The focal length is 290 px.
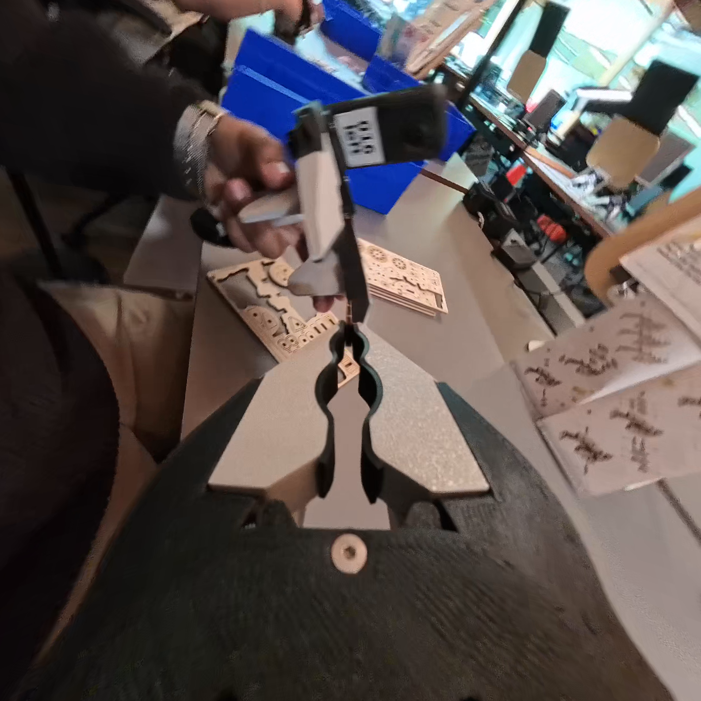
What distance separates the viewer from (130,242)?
44.10 inches

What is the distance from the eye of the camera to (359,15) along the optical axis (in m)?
1.183

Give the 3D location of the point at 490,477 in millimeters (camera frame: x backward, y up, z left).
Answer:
(-66, -28, -31)

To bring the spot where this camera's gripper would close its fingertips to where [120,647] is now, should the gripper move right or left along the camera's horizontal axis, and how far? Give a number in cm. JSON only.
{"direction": "left", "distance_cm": 3.2}

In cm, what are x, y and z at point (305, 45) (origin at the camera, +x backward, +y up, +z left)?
(-98.0, 101.7, 15.1)

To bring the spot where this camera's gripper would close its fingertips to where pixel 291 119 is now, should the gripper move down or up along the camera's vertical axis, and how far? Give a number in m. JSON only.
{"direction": "up", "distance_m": 0.284}

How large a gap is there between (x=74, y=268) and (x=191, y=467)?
49.15 inches

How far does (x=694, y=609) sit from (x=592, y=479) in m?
0.156

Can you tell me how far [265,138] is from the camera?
0.199 meters

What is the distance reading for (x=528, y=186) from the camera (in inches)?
80.20

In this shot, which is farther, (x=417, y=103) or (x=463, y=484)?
(x=417, y=103)

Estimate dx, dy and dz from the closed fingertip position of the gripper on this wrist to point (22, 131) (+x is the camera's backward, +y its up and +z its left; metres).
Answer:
(-0.059, 0.143, 0.237)

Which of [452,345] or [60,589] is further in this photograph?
[452,345]

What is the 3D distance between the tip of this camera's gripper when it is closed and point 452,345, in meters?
0.270

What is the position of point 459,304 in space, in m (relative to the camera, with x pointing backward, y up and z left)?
(-0.457, 0.071, -0.169)

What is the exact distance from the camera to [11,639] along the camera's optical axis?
0.149 meters

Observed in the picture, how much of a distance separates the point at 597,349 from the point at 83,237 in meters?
1.436

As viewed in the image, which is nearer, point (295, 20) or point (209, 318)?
point (209, 318)

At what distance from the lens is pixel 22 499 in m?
0.156

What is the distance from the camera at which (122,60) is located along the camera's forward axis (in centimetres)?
21.3

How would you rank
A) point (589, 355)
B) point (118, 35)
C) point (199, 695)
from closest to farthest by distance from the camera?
point (199, 695) < point (589, 355) < point (118, 35)

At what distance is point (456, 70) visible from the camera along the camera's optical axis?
3.222m

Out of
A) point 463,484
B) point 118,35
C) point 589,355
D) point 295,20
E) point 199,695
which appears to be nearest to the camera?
point 199,695

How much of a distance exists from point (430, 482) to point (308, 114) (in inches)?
7.51

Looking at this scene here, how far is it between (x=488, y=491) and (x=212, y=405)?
20.4 centimetres

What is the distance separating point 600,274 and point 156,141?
0.491 metres

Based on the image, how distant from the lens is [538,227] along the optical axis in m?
2.803
